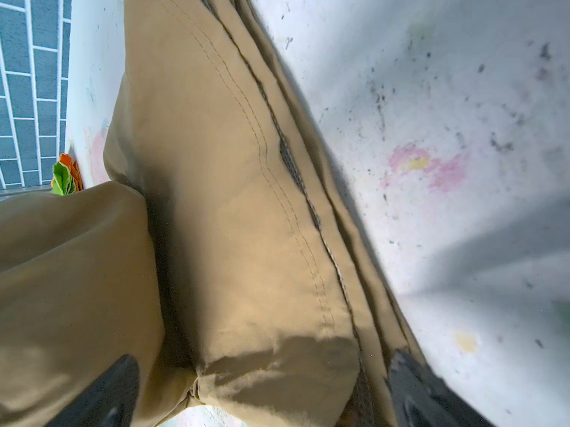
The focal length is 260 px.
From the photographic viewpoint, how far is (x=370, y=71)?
0.117m

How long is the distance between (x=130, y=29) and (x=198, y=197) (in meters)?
0.123

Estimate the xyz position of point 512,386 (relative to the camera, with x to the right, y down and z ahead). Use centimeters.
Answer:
(8.4, 6.1, 10.5)

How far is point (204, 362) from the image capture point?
0.216 metres

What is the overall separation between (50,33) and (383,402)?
64.1 centimetres

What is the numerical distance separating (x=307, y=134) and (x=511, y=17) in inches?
3.09

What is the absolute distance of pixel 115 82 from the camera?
0.306 meters

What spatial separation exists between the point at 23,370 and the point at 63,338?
22 mm

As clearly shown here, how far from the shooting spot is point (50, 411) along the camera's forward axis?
14.1 centimetres

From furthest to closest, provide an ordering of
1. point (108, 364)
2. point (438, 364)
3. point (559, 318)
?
point (108, 364) > point (438, 364) > point (559, 318)

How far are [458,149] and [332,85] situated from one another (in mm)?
60

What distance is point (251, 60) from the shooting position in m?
0.143

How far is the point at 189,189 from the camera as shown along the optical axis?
19.3 centimetres

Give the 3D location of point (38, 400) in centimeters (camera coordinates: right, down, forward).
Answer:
(-14.6, 10.3, 13.5)

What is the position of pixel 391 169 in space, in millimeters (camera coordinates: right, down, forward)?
(46, -18, 118)

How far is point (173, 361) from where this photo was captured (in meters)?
0.216

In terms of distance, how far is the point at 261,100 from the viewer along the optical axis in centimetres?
14.3

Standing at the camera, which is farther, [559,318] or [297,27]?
[297,27]

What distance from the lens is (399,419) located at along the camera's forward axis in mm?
90

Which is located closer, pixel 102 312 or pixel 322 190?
pixel 322 190

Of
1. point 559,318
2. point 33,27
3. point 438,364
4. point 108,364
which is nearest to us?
point 559,318

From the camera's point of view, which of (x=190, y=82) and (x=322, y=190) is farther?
(x=190, y=82)
